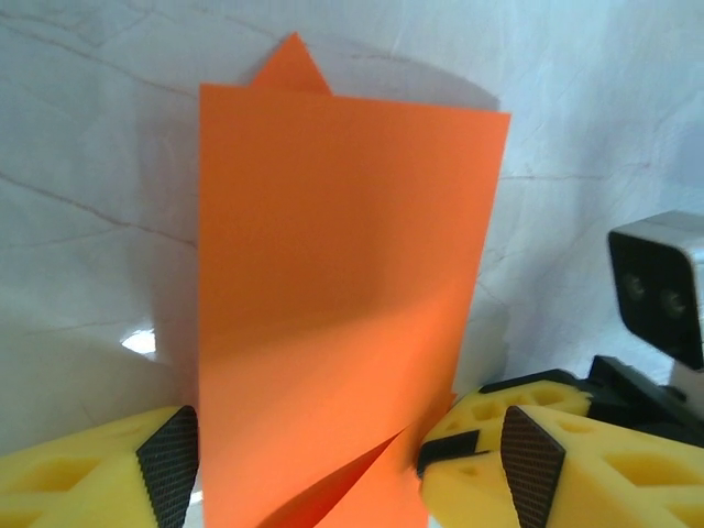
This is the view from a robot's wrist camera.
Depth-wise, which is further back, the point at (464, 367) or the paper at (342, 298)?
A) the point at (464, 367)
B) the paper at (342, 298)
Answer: A)
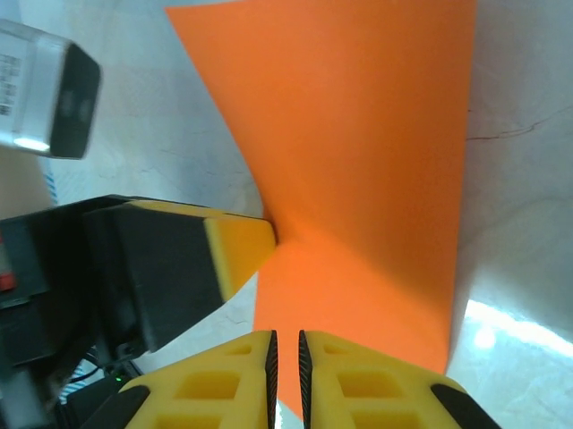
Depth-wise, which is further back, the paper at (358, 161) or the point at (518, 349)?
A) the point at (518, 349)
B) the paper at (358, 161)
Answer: B)
